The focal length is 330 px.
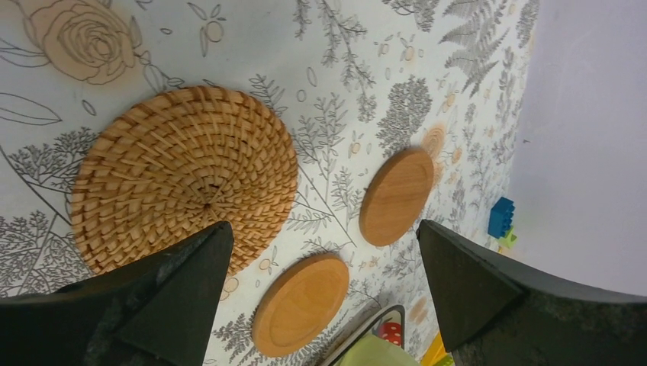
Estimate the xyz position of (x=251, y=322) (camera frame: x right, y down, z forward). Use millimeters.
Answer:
(-52, 94, 226)

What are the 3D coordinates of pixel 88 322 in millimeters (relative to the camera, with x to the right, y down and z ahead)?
(-45, 25, 61)

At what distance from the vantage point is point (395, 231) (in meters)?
0.30

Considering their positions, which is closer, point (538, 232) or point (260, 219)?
point (260, 219)

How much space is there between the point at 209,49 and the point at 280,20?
37 mm

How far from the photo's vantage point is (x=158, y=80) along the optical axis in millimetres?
127

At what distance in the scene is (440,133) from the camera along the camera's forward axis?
0.957ft

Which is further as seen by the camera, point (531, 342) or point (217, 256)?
point (217, 256)

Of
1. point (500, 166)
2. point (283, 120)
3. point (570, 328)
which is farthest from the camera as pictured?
point (500, 166)

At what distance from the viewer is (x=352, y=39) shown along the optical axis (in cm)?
18.2

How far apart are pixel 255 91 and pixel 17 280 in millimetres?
121

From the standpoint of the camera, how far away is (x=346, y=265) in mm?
279

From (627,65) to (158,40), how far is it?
0.41 m

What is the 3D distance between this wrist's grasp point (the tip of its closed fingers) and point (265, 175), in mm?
47

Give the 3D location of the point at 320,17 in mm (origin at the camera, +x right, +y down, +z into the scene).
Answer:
(-3, -84, 163)

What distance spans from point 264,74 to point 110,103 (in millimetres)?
66

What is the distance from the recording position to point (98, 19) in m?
0.11

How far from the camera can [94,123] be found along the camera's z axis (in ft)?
0.39

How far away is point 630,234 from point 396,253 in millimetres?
349

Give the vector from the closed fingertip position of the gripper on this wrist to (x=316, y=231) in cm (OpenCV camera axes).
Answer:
(-0.6, 1.3, 8.2)

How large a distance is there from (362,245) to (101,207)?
0.20 m

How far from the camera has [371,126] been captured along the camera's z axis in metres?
0.22

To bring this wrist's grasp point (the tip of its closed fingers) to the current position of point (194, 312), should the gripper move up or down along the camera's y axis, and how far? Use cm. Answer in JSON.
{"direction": "down", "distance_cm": 2.3}

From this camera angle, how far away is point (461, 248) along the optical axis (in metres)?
0.11

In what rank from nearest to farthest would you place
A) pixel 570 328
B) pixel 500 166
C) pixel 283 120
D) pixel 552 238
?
pixel 570 328 → pixel 283 120 → pixel 500 166 → pixel 552 238

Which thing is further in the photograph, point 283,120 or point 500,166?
point 500,166

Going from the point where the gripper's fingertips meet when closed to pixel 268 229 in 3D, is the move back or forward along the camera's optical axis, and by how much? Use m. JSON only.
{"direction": "forward", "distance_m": 0.043}
